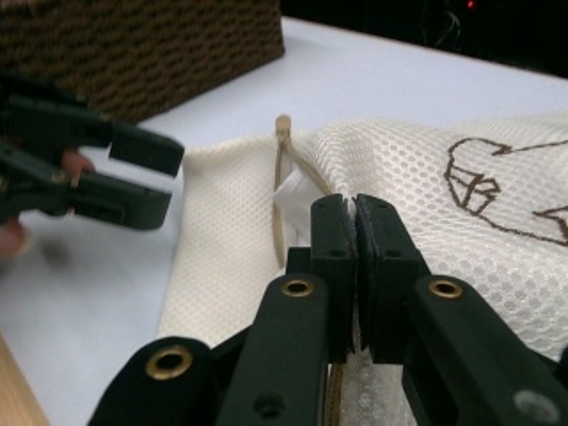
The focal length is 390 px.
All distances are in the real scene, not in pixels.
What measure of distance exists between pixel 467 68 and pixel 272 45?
0.23 meters

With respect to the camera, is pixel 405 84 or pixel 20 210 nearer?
pixel 20 210

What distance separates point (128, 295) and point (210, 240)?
5.7 centimetres

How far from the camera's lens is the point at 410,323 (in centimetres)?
7.4

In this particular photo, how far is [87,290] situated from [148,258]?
0.04 m

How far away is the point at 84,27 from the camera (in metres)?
0.33

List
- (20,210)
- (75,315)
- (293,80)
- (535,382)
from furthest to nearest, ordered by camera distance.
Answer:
(293,80)
(75,315)
(20,210)
(535,382)

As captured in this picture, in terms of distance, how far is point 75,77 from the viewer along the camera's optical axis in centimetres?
34.0

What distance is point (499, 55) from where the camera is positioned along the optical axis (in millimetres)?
1652

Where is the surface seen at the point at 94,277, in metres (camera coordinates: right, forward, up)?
(-0.117, 0.248, -0.040)

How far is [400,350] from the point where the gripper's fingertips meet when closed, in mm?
39

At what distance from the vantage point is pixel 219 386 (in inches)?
2.48

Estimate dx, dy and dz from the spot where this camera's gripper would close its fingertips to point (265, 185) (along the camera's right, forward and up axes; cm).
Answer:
(-3.0, 14.2, 2.6)

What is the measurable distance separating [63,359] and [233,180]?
0.453 feet

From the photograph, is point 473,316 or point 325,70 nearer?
point 473,316

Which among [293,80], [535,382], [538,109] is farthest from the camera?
[293,80]

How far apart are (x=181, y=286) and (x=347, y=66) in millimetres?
341

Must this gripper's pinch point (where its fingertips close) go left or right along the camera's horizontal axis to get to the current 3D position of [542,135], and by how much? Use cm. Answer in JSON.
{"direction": "right", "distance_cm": 18.8}

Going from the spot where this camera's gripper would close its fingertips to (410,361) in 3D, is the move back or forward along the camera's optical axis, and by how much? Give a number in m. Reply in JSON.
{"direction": "back", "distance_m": 0.038}

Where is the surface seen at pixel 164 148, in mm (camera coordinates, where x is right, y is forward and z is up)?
(-70, 235, 38)

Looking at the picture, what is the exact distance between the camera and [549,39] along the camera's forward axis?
63.04 inches

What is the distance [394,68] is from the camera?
0.44m

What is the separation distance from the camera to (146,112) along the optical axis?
392 millimetres

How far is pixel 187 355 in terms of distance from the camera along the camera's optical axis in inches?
2.40

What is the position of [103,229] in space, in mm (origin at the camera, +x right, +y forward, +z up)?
(-126, 281, -12)

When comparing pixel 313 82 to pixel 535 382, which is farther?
pixel 313 82

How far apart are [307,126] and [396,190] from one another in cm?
17.2
